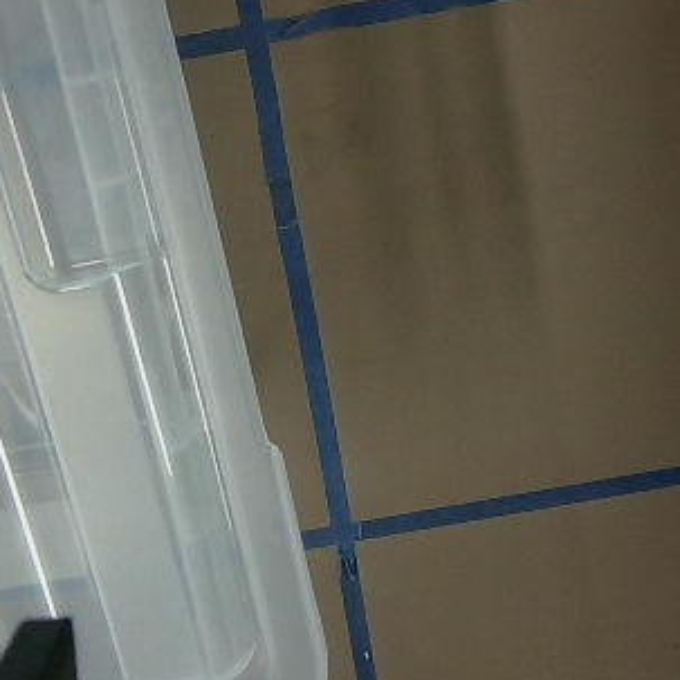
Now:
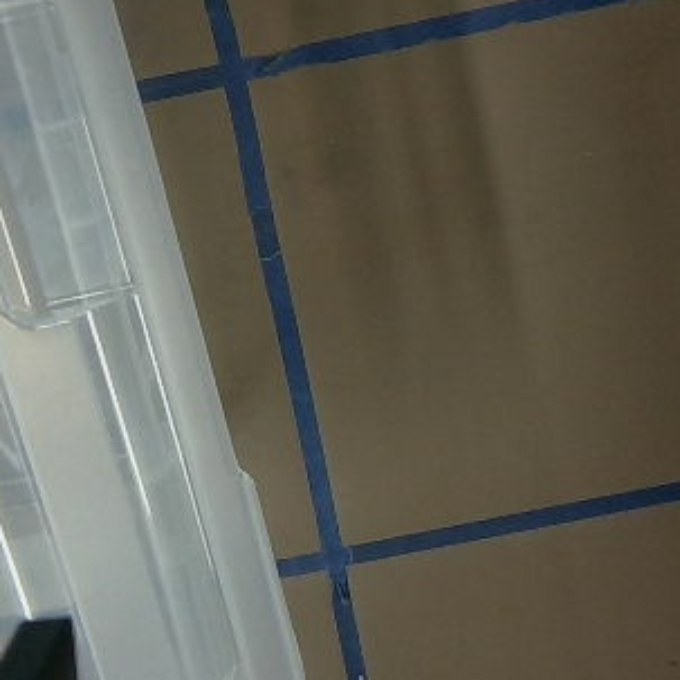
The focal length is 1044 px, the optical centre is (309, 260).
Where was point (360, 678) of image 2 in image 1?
[368, 654]
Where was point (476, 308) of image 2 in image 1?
[499, 282]
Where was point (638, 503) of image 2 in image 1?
[654, 483]
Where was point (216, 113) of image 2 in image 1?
[236, 76]
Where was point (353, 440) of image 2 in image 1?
[369, 414]
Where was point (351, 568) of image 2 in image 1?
[360, 544]
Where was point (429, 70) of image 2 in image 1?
[459, 37]
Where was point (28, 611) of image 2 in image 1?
[44, 582]
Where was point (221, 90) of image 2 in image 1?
[241, 52]
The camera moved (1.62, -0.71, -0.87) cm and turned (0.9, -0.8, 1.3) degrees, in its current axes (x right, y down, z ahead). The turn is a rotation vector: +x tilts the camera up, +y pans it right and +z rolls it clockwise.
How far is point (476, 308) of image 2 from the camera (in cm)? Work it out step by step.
Match in image 1: (499, 282)
Lens distortion: small
With the camera's turn undone = (499, 282) rotated by (-0.9, 0.8, -1.3) degrees = (515, 294)
Parallax in x = 515 - 476 = 39 px
Pixels from centre = 515 - 309 = 206 px
Depth = (focal length * move right - pixels from centre * move ahead) / parallax = (1044 * 1.62 - 206 * (-0.87)) / 39 = (1691.28 - (-179.22)) / 39 = 1870.5 / 39 = 48.0 cm
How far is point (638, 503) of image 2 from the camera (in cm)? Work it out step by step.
Match in image 1: (654, 483)
Lens distortion: small
With the camera's turn undone = (654, 483) rotated by (-0.9, 0.8, -1.3) degrees = (677, 493)
Parallax in x = 677 - 638 = 39 px
Pixels from centre = 677 - 309 = 368 px
Depth = (focal length * move right - pixels from centre * move ahead) / parallax = (1044 * 1.62 - 368 * (-0.87)) / 39 = (1691.28 - (-320.16)) / 39 = 2011.44 / 39 = 51.6 cm
